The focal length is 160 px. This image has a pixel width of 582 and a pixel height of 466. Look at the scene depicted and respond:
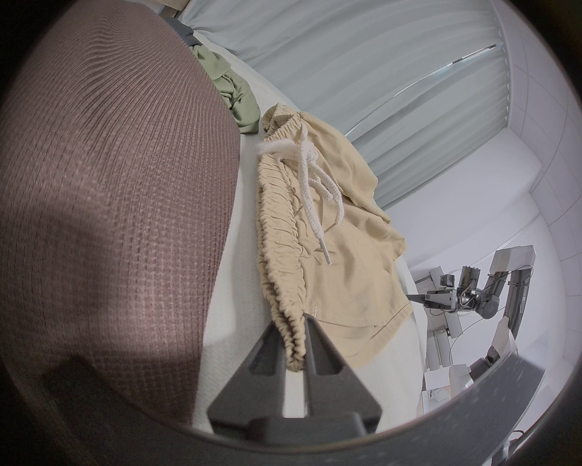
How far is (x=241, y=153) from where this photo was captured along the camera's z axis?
0.422ft

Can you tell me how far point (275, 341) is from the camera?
64 millimetres

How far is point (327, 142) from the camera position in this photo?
0.157 metres

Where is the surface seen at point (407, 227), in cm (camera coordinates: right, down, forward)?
(153.1, -8.0, 177.5)

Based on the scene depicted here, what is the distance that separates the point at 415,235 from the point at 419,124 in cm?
131.6

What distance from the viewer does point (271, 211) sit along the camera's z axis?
0.100 m

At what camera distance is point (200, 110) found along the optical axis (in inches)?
2.82

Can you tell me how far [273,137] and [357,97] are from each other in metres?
1.273

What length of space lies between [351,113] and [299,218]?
4.375ft

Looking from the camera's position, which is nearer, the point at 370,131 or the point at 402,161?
the point at 370,131

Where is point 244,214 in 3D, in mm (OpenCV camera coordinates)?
(-30, -12, 100)

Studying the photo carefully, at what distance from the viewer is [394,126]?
1031 millimetres

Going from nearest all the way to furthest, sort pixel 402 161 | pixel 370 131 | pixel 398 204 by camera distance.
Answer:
pixel 370 131 < pixel 402 161 < pixel 398 204

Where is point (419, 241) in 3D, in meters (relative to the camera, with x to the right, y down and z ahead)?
(1.651, 0.106, 1.674)

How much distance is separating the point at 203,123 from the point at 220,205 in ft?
0.170

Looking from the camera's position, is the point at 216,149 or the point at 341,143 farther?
the point at 341,143

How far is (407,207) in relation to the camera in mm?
1789

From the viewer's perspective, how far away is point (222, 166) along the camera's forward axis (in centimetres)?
8.2

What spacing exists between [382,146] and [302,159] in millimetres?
1598

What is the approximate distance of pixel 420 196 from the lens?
1680mm

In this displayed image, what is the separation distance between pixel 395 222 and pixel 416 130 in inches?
47.12

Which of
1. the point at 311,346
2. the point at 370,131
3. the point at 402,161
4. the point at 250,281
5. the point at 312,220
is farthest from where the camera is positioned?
the point at 402,161

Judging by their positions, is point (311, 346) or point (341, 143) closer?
point (311, 346)
